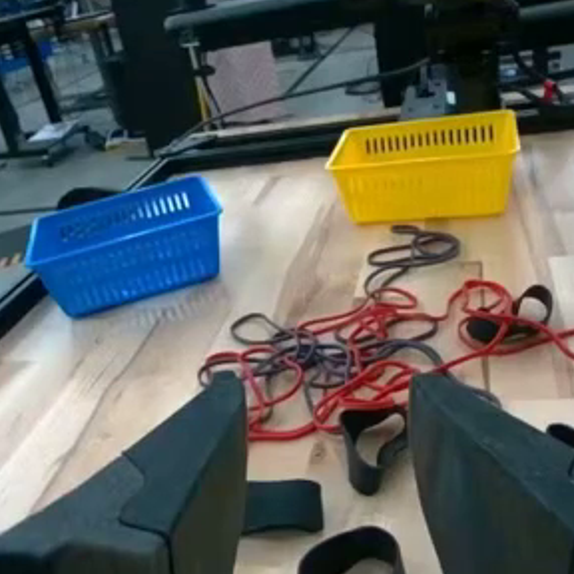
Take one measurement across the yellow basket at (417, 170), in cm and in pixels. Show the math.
Physical span ≈ 13.8 cm
Edges: (334, 176), (513, 161)
Span in pixels = sqrt((513 - 334)^2 + (176 - 161)^2) = 180 px
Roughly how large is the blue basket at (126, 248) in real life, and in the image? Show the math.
Physical span ≈ 13.6 cm
Edges: (39, 272), (217, 221)
Span in pixels = sqrt((217 - 39)^2 + (272 - 221)^2) = 185 px
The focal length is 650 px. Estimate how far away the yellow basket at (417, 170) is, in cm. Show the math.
Depth = focal length * physical span / span in pixels = 650 * 13.8 / 180 = 49.8 cm
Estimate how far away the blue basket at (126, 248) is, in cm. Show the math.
Depth = focal length * physical span / span in pixels = 650 * 13.6 / 185 = 47.8 cm
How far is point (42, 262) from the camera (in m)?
0.468
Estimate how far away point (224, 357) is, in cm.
41.3
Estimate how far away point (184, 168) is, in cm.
79.2
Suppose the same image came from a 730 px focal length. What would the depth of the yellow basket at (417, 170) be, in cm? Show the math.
Depth = focal length * physical span / span in pixels = 730 * 13.8 / 180 = 56.0 cm
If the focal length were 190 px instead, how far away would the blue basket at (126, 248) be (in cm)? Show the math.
Depth = focal length * physical span / span in pixels = 190 * 13.6 / 185 = 14.0 cm
